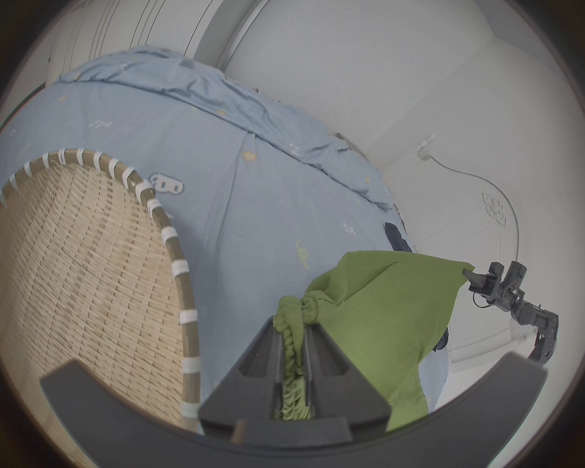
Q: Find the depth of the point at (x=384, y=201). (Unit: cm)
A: 70.3 cm.
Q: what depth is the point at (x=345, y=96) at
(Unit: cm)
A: 104.8 cm.
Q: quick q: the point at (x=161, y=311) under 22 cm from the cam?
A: Yes.
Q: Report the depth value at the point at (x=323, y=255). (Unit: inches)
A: 11.4 in.
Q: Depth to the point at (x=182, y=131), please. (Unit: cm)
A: 23.7 cm.
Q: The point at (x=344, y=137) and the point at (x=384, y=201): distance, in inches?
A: 39.4 in.
